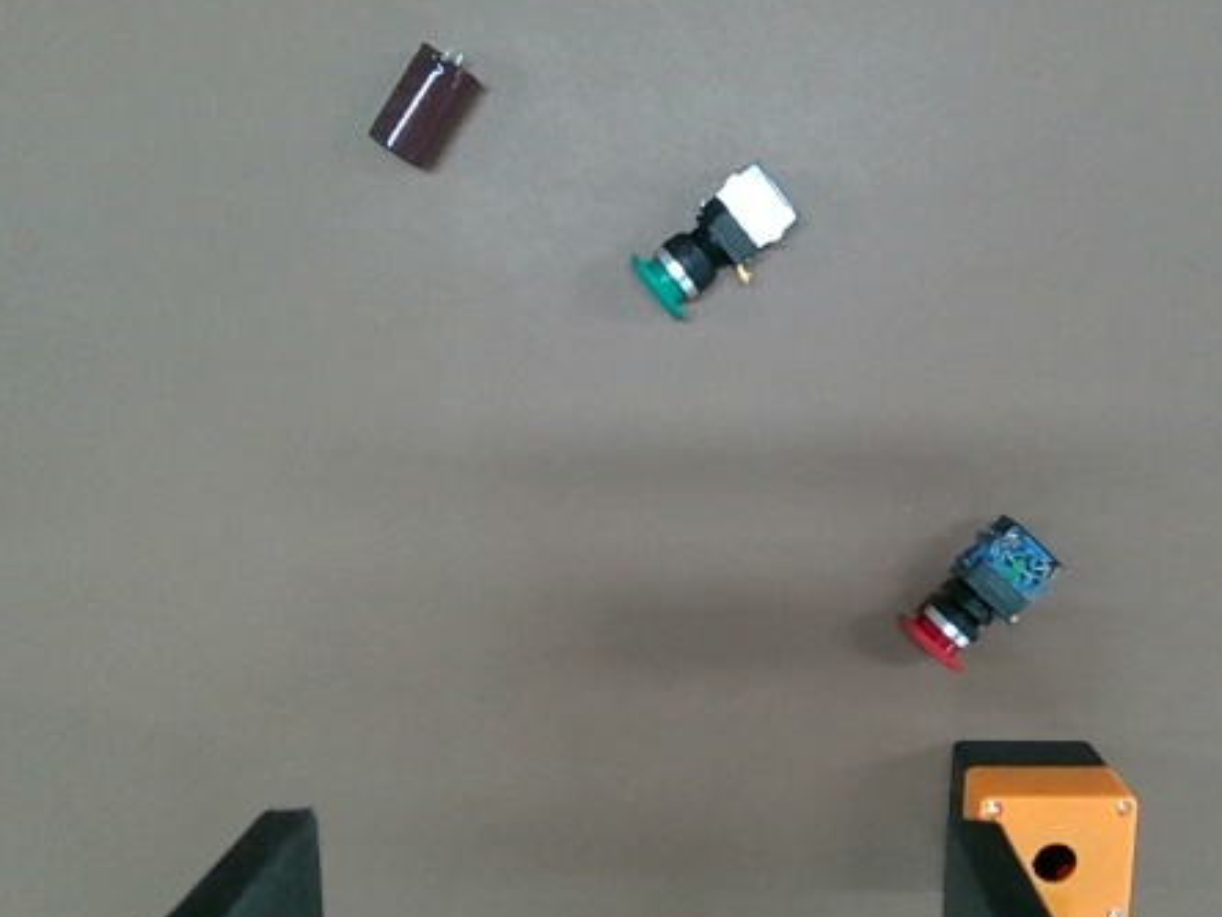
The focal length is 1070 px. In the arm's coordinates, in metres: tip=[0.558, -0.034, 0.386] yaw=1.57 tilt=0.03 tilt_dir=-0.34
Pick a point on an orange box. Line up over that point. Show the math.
Orange box: pixel (1055, 830)
Going straight down, the gripper lands at: (690, 461)
Offset right in the picture: about 0.176 m
Offset up in the picture: about -0.176 m
Picture right, in the arm's axes = (cos(yaw), sin(yaw)) = (cos(1.57), sin(1.57)) = (0.001, 1.000)
Picture up, in the arm's axes = (-sin(yaw), cos(yaw)) = (-1.000, 0.001)
Move = offset right * picture right + offset up * picture up = 0.176 * (0.001, 1.000) + (-0.176) * (-1.000, 0.001) = (0.176, 0.176) m
Goal = tip + move = (0.558, -0.034) + (0.176, 0.176) = (0.734, 0.142) m
Length of the move = sqrt(0.176^2 + 0.176^2) = 0.249 m
Lined up to begin with (within 0.02 m)? 0.249 >= 0.02, so no
